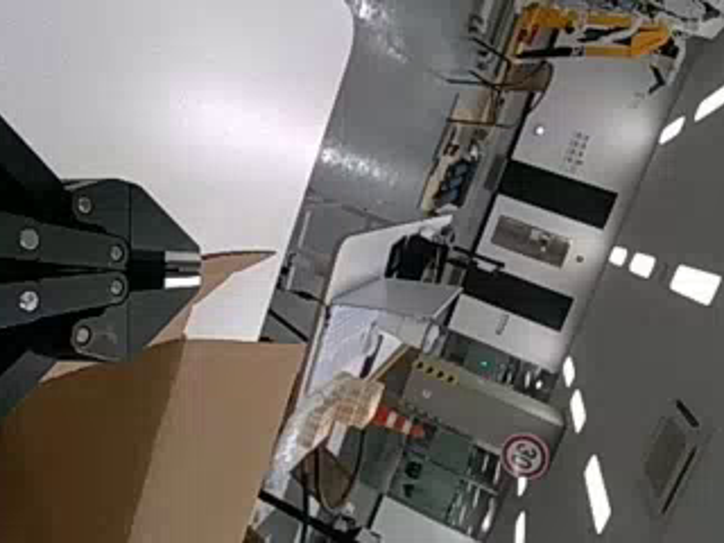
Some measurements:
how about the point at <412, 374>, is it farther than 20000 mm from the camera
No.
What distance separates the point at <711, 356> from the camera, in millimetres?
About 3670 mm.
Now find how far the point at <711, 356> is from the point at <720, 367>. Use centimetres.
About 23 cm.
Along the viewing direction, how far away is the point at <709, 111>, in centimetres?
About 650 cm.
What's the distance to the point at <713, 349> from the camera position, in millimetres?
About 3686 mm.
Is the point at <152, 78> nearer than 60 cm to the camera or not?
Yes.
